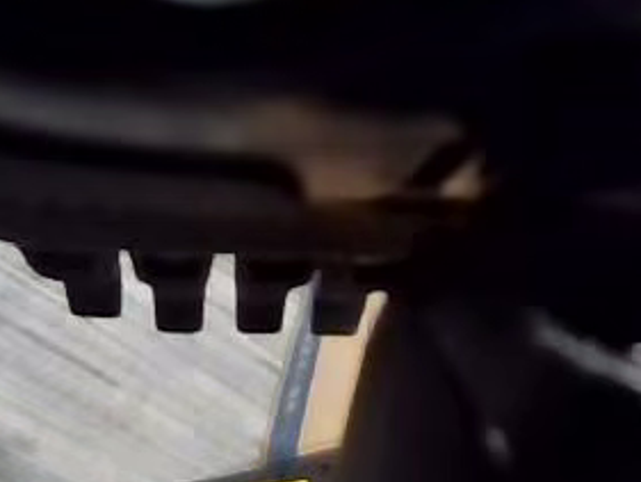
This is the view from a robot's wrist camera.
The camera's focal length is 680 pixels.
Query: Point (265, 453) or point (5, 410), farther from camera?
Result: point (265, 453)
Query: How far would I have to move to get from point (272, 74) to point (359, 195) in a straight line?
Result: 13 mm
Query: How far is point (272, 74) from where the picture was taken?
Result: 50 mm
